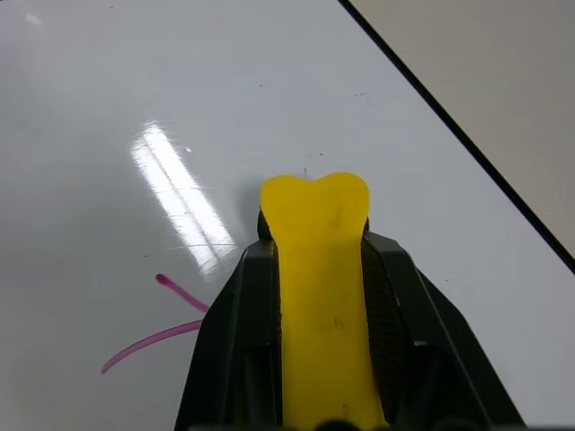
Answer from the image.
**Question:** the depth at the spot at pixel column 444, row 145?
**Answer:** ~0.128 metres

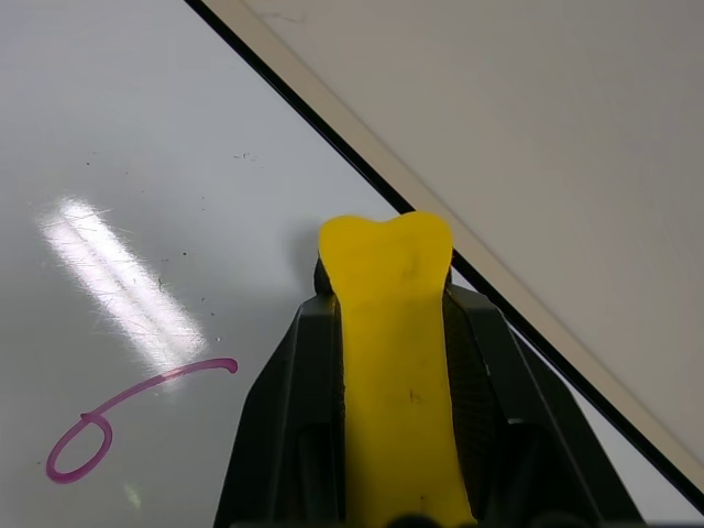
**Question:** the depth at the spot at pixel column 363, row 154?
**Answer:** ~0.127 metres

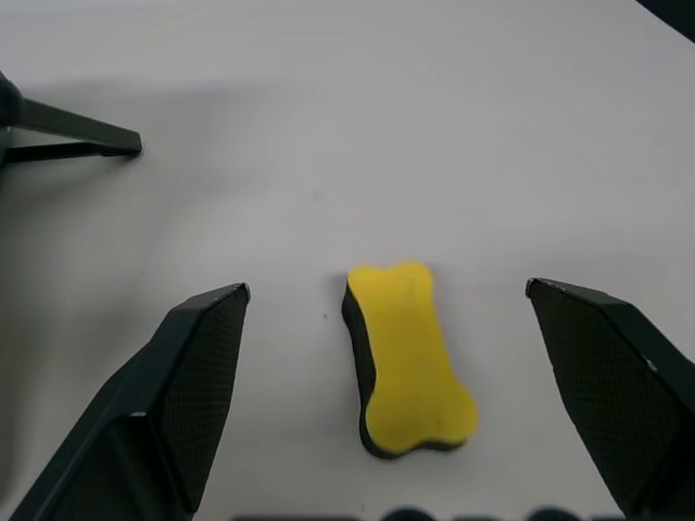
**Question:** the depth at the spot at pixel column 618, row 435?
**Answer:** ~0.072 metres

